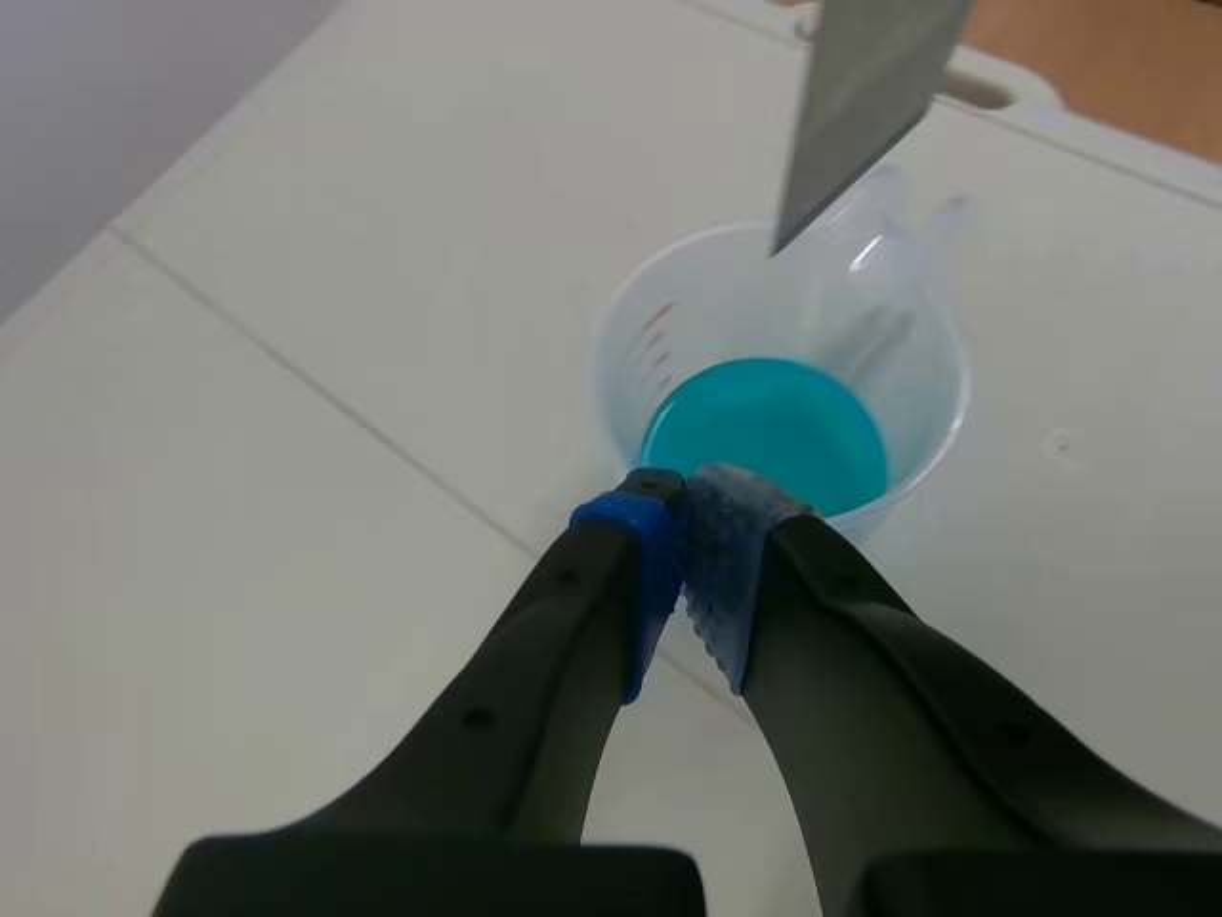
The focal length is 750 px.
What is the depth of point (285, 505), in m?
0.301
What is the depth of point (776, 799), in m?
0.230
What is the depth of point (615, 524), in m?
0.100
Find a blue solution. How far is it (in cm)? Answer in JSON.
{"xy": [778, 419], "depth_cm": 25.5}
